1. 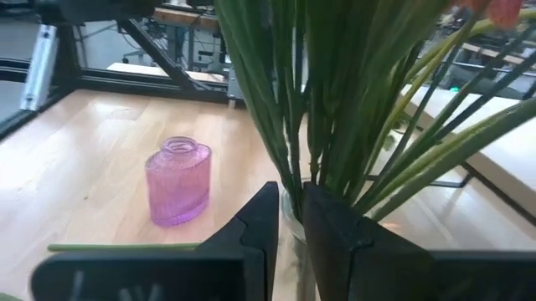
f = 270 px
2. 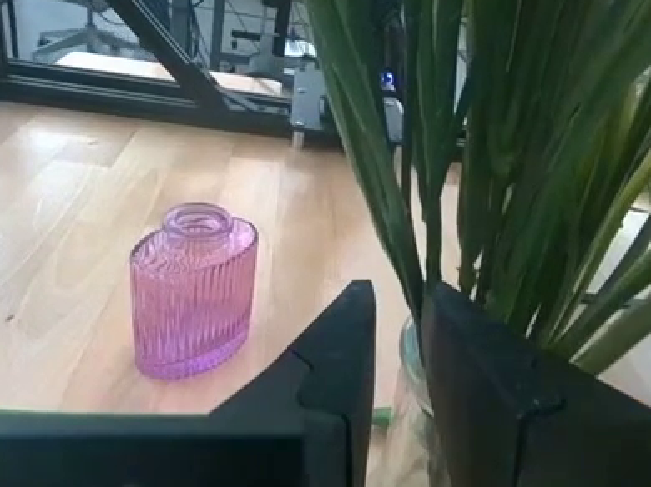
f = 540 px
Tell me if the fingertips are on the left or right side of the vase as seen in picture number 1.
right
